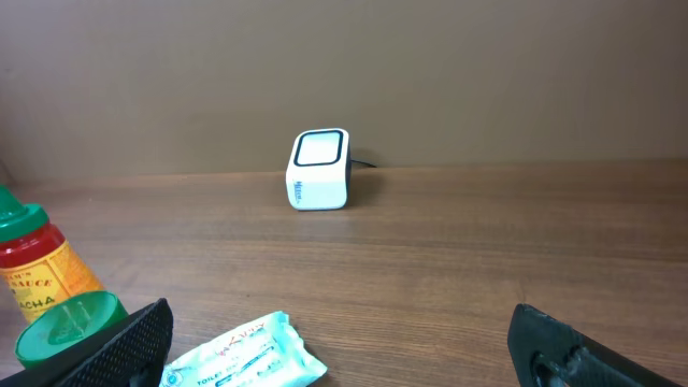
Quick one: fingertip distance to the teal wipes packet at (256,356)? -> 20.9 centimetres.
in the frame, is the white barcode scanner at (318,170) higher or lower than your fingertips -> Higher.
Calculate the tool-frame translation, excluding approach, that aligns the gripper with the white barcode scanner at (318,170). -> 3.5 centimetres to the left, 10.9 centimetres down.
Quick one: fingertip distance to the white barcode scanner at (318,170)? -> 41.3 centimetres.
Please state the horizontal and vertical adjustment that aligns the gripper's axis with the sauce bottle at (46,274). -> 23.8 centimetres to the left, 10.5 centimetres down.
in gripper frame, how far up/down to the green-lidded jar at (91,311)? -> 11.8 centimetres down.
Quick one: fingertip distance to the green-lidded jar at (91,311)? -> 25.4 centimetres.
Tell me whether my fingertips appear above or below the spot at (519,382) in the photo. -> Above.
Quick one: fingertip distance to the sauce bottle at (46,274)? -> 30.2 centimetres.
